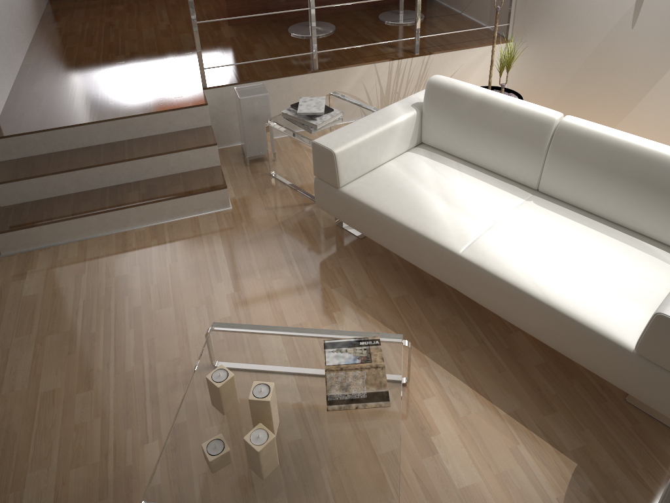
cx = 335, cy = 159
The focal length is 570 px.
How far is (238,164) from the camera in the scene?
12.3 feet

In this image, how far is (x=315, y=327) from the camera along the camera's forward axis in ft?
8.19

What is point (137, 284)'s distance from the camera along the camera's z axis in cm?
278

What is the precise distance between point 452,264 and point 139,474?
1.37 meters

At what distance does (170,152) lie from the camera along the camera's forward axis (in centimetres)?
330

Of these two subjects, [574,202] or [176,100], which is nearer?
[574,202]

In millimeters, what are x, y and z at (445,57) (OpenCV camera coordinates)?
(802, -740, 4169)

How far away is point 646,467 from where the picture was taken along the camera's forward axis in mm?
1911

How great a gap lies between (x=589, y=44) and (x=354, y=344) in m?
2.50

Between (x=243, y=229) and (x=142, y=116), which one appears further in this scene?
(x=142, y=116)

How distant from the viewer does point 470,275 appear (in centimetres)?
228

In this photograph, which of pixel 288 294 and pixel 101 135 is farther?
pixel 101 135

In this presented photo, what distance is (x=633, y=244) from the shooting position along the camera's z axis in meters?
2.29

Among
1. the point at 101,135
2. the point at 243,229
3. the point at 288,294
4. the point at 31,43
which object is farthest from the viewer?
the point at 31,43

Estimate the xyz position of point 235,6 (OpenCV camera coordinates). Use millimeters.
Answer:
(-830, -1278, 4795)

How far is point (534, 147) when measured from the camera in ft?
8.52

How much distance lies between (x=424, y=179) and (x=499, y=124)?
0.44 meters

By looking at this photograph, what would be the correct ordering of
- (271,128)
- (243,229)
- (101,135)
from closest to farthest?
1. (243,229)
2. (101,135)
3. (271,128)

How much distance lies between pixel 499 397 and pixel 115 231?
2.13 metres

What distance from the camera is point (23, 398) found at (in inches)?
88.0

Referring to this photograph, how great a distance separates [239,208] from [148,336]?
0.98 metres

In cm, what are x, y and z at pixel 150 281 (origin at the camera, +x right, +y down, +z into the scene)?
(-90, 59, 279)

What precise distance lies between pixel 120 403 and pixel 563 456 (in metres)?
1.63
